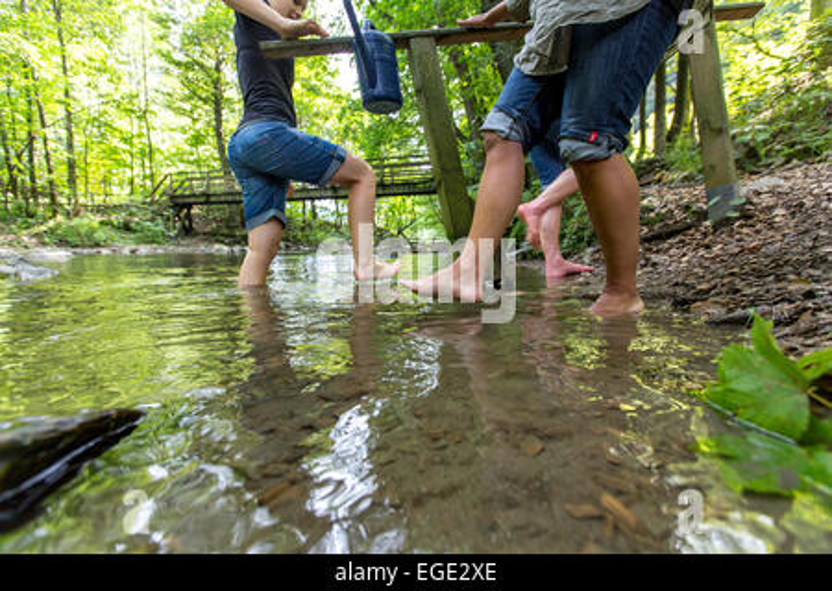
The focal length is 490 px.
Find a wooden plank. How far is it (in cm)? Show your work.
Pixel: (440, 137)
Endpoints: (418, 37), (461, 237)
Apparent size = √((461 − 418)² + (237 − 37)²) = 205 px
Actual size ≈ 76.3 cm
Depth = focal length × actual size ÷ apparent size = 490 × 76.3 ÷ 205 = 182.4 cm
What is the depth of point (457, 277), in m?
1.46
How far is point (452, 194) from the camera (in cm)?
187.0
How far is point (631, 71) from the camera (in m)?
1.22
